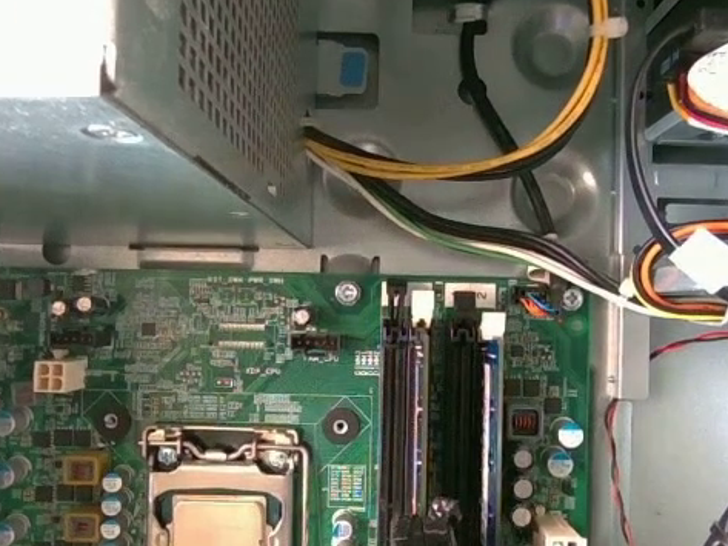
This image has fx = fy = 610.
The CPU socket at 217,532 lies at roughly 19 cm from the camera.
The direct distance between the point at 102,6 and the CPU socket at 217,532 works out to 17 cm.
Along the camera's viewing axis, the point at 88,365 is 20 cm out.
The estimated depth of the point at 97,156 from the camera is 8 cm.
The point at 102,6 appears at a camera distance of 6 cm.
